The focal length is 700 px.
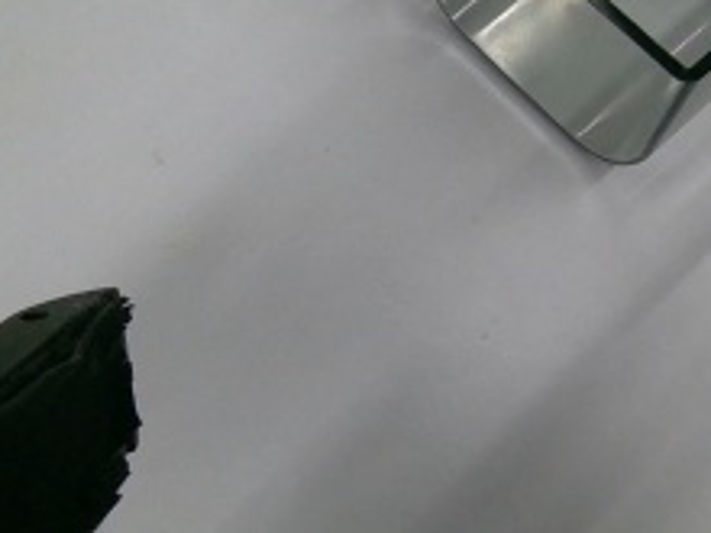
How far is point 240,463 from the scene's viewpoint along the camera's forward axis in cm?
13.8

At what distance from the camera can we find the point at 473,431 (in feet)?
0.43

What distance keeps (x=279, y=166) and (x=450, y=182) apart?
0.04m

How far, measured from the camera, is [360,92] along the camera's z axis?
154 mm

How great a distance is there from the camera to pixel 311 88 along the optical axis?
156 millimetres

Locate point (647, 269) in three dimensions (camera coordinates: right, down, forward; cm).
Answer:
(5.8, 0.1, 13.4)

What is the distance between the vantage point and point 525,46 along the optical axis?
14.9 cm

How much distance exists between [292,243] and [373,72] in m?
0.04

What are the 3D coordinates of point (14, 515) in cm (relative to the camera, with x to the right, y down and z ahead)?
(-3.1, 2.3, 6.7)

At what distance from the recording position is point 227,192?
0.15m

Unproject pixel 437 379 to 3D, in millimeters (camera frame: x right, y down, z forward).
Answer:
(16, 22, 136)

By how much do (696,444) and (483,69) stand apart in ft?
0.29

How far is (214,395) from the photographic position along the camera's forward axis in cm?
14.3

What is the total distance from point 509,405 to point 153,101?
0.10 m

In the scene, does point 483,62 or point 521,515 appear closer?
point 521,515

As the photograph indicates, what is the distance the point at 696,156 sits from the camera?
13.8 centimetres

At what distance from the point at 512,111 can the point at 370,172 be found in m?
0.03

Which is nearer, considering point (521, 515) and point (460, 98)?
point (521, 515)

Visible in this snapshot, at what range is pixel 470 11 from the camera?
0.15 m

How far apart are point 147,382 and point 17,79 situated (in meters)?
0.08
